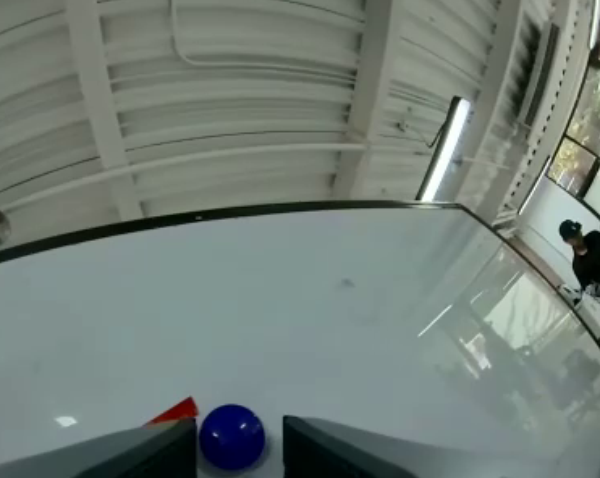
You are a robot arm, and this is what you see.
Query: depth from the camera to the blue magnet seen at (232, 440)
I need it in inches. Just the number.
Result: 2.8
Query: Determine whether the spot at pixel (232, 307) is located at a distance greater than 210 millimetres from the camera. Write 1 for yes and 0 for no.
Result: 0
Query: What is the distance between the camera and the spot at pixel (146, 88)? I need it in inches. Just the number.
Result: 38.2
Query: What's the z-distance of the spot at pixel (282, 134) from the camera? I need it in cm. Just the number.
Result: 150.4
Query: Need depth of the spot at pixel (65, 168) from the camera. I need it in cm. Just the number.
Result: 88.9
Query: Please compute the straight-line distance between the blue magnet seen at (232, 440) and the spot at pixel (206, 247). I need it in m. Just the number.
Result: 0.145
